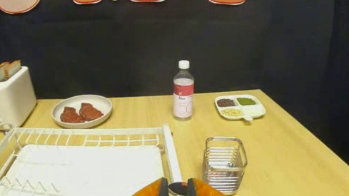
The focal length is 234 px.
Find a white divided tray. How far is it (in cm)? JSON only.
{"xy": [240, 106], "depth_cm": 71.8}
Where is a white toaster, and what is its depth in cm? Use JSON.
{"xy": [6, 97], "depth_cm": 52.5}
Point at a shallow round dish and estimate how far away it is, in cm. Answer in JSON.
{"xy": [81, 110], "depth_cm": 69.3}
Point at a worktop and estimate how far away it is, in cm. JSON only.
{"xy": [304, 168], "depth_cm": 42.9}
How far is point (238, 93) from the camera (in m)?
0.858
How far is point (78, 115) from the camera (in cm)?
67.2
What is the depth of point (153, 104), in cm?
79.8
